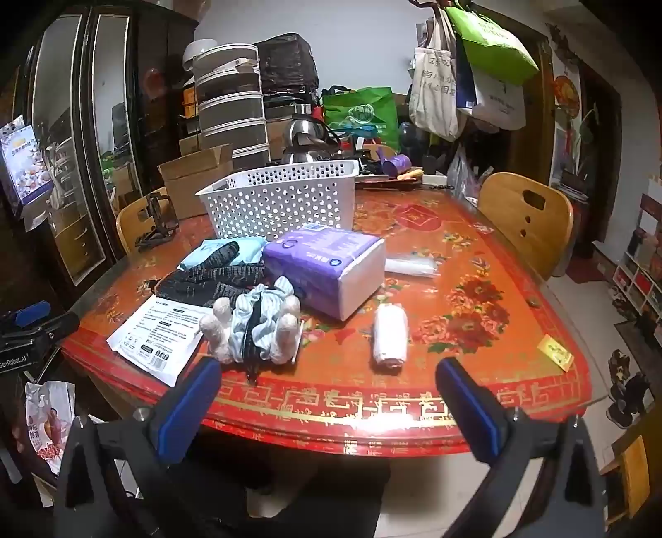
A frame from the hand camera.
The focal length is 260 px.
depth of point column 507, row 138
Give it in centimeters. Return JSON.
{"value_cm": 82.2}
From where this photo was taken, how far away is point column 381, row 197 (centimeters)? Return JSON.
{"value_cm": 65.3}
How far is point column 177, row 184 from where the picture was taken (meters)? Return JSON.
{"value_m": 0.620}
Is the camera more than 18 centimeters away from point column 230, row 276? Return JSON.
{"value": true}
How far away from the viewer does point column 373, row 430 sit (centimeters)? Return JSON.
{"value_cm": 17.7}
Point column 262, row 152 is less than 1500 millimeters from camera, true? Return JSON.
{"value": true}
